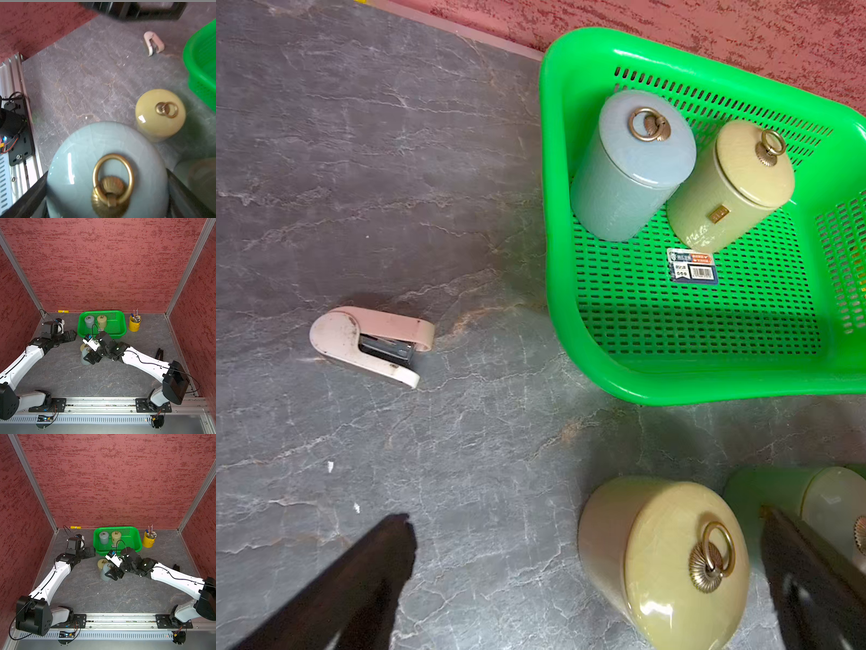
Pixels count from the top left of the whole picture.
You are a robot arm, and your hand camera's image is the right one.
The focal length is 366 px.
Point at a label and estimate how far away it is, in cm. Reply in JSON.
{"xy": [691, 264], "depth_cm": 36.5}
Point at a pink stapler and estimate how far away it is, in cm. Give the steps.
Location: (370, 342)
Edge pixels: (359, 369), (379, 311)
Span in the image = sqrt((379 - 359)**2 + (369 - 311)**2) = 61 px
Real span ~ 3.7 cm
Depth = focal length * real span / span in the image = 366 * 3.7 / 61 = 22.2 cm
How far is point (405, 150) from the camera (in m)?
0.301
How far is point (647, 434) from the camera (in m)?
0.304
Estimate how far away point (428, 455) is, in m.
0.246
